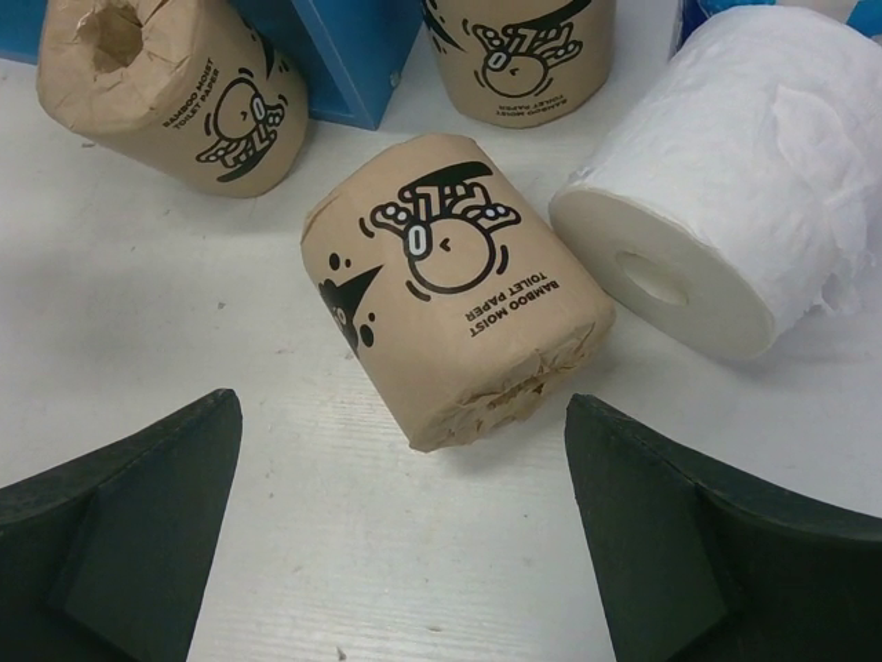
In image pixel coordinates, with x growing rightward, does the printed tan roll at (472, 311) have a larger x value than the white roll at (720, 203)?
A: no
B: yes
A
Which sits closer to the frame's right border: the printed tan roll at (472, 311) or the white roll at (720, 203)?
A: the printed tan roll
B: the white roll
B
